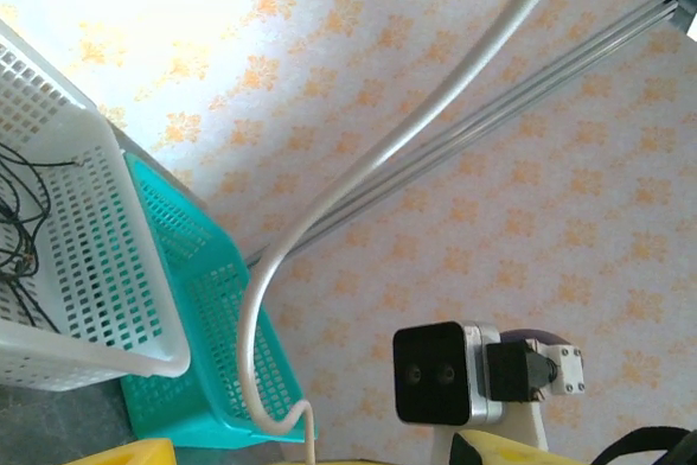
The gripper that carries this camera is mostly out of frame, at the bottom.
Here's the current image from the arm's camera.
**Give the lateral move that would center the gripper on the white basket at pixel (100, 284). Roughly is fine.**
Left: 20 cm

**How far am I from the teal basket at pixel (194, 408), measured at the fingertips? Roughly is fine.**
34 cm

**Quick check: fingertips to the white basket at pixel (100, 284), along the approach axis, how far? Roughly is fine.**
32 cm

